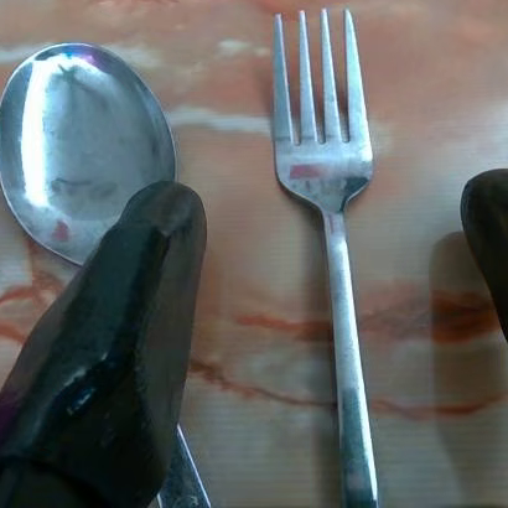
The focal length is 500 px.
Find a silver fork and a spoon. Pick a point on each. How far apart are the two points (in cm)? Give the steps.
Silver fork: pixel (326, 172), depth ≈ 11.6 cm
Spoon: pixel (84, 139), depth ≈ 12.1 cm
Offset across the image ≈ 5.9 cm
Depth offset = 12.1 − 11.6 = 0.5 cm
Distance = √(offset across the image² + depth offset²) = √(5.9² + 0.5²) = 5.9 cm
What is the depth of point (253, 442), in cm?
8.9
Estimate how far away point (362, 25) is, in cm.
14.7
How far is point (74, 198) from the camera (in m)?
0.12
